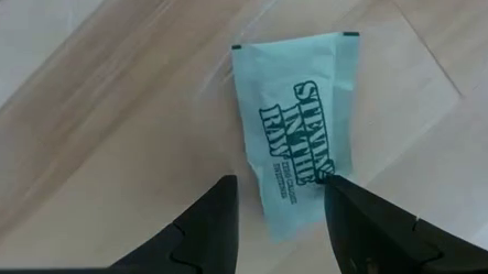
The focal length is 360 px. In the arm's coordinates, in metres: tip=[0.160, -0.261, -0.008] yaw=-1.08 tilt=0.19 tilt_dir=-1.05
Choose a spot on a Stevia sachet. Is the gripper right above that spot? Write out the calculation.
Stevia sachet: at (295, 129)
Spot straight below the gripper: (279, 186)
Error right in the picture: about 0.003 m
Error up in the picture: about 0.019 m
Picture right, in the arm's axes = (cos(yaw), sin(yaw)) = (cos(-1.08), sin(-1.08)) = (0.471, -0.882)
Picture up, in the arm's axes = (-sin(yaw), cos(yaw)) = (0.882, 0.471)
Move = error right * picture right + error up * picture up = 0.003 * (0.471, -0.882) + 0.019 * (0.882, 0.471) = (0.018, 0.006) m
Target = tip + move = (0.160, -0.261) + (0.018, 0.006) = (0.178, -0.255) m
Distance to move = sqrt(0.018^2 + 0.006^2) = 0.019 m
Lined up (within 0.02 m)? 0.019 < 0.02, so yes
